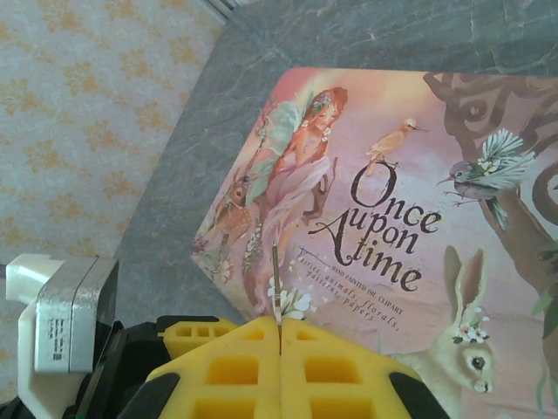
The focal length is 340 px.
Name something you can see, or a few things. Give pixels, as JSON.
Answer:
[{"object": "thin key", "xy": [276, 284]}]

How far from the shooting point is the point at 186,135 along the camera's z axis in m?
0.572

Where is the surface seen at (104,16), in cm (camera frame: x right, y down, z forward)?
(-29.4, -31.4, 55.6)

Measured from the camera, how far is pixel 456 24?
286 mm

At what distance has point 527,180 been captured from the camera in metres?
0.136

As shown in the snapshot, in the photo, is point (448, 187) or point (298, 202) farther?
point (298, 202)

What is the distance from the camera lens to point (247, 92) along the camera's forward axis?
0.482m

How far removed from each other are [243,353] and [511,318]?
107 millimetres

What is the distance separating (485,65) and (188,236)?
0.376 meters

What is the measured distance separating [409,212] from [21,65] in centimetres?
60.7

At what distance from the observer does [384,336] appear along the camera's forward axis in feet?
0.503

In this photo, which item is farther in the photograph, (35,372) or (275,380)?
(35,372)

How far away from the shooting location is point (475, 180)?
0.492 ft

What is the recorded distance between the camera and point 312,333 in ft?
0.267

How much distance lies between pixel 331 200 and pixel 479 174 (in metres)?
0.078

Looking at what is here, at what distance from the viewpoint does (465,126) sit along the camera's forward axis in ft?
0.531

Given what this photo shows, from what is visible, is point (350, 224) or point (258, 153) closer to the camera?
point (350, 224)

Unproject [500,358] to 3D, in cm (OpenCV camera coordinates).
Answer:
(7.9, 5.5, 12.3)
